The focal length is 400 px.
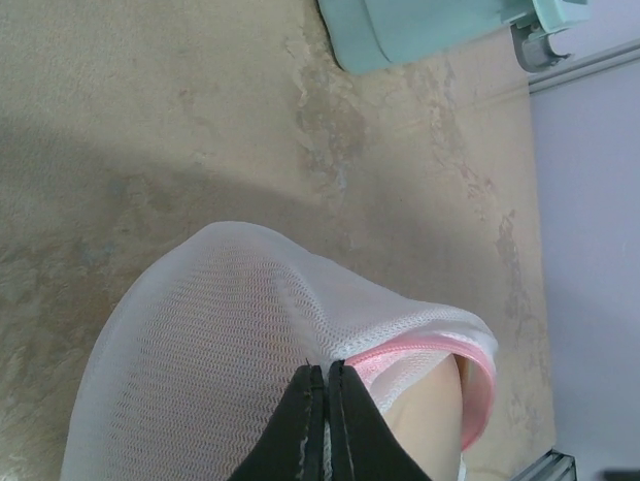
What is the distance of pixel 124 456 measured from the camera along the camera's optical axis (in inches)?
4.31

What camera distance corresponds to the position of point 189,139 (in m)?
0.201

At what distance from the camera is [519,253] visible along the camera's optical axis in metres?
0.615

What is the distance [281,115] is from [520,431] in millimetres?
524

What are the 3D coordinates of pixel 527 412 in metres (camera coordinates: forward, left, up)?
(0.559, -0.292, -0.241)

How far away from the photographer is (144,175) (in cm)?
18.1

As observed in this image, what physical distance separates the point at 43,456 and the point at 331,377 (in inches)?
4.95

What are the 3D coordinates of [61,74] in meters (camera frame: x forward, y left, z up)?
(0.160, 0.103, 0.066)

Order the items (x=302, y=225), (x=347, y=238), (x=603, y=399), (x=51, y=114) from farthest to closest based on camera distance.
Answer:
(x=603, y=399), (x=347, y=238), (x=302, y=225), (x=51, y=114)

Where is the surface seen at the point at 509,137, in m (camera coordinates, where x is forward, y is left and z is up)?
(0.642, -0.304, 0.164)

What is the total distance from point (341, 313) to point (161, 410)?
0.186ft

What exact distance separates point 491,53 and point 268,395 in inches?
26.49

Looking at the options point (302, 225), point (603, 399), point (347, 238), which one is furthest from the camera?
point (603, 399)

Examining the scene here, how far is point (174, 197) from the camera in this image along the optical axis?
191 millimetres

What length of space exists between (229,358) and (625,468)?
0.832 meters

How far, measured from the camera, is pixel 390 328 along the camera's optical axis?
0.106 metres

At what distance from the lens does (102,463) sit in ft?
0.367

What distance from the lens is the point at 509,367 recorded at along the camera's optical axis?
20.43 inches

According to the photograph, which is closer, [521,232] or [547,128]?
[521,232]

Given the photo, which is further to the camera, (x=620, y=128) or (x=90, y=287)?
(x=620, y=128)

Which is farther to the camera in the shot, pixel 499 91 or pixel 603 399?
pixel 603 399

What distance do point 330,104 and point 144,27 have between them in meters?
0.137

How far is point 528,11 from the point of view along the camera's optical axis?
0.208 m
